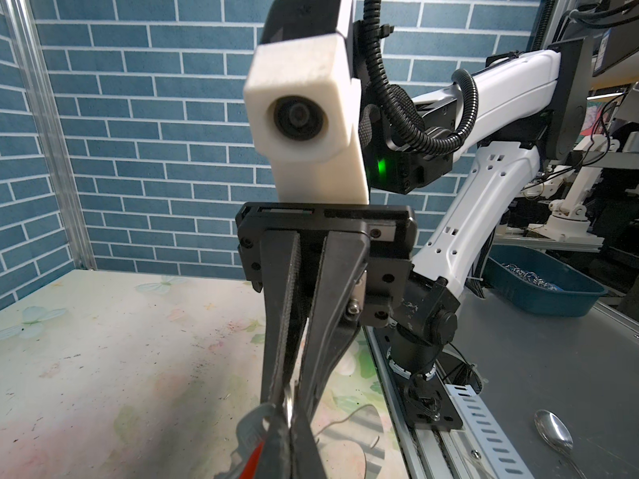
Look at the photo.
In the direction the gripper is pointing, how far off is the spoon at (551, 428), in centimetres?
14.5 cm
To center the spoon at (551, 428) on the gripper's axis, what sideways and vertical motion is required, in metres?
0.328 m to the right / 0.239 m down
